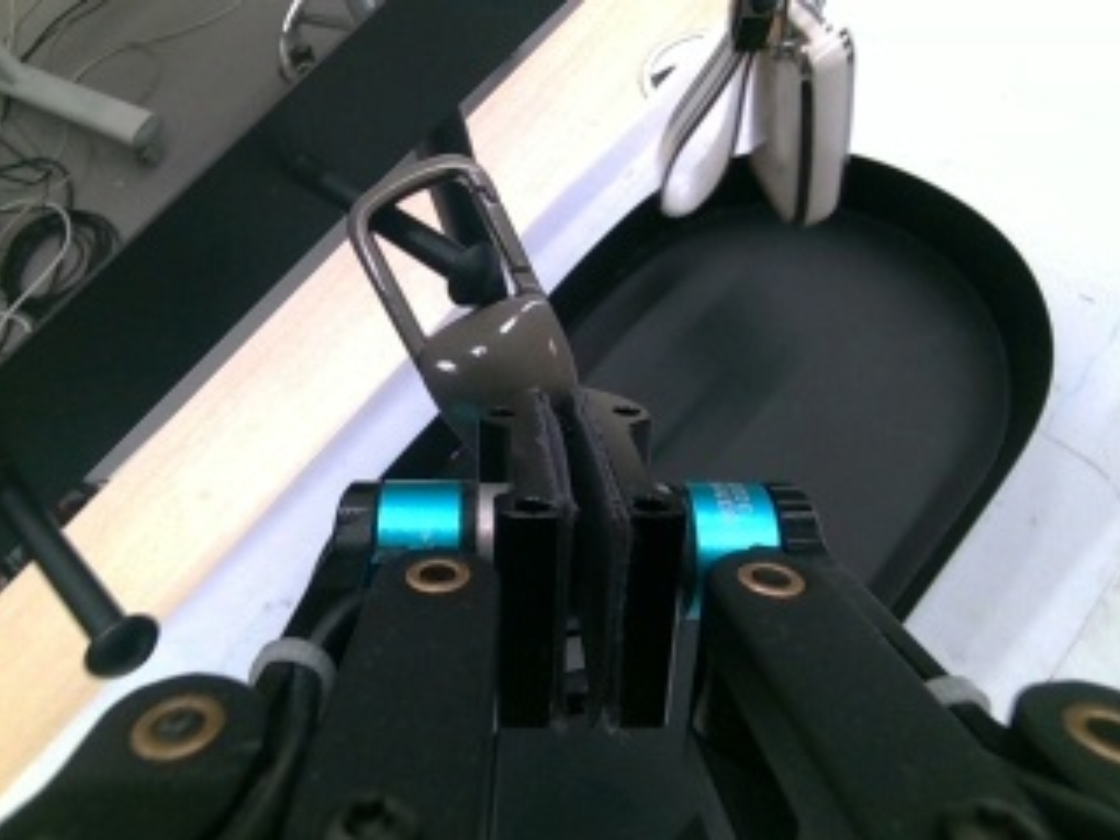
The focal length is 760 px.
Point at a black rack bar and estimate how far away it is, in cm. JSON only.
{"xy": [162, 316], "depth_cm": 11.6}
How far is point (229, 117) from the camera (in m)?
1.31
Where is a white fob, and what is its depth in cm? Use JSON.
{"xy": [792, 106], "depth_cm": 20.8}
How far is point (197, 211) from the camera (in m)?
0.11
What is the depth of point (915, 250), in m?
0.28
